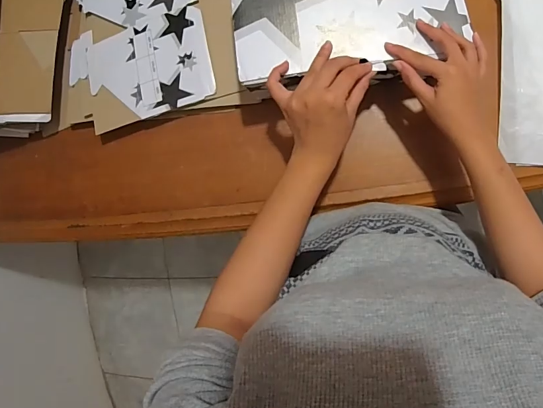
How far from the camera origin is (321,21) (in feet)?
1.41

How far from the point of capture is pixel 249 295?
15.81 inches

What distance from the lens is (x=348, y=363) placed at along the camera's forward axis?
0.742 ft

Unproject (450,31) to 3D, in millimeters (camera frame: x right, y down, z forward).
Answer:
(199, -194, 400)

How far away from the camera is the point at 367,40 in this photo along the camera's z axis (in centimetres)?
42.6

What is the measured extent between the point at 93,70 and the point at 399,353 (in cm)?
56.6

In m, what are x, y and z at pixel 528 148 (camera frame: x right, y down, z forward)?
(0.353, -0.069, 0.480)

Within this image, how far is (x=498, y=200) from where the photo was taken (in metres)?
0.37

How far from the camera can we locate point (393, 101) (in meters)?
0.52

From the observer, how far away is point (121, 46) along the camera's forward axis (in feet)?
1.80

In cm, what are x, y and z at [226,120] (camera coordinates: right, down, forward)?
(-6.5, -11.3, 55.7)

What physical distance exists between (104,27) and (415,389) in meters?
0.62

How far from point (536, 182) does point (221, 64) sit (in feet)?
1.58

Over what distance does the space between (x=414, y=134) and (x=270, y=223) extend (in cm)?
25.0

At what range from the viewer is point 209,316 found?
0.40m

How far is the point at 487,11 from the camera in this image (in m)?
0.48
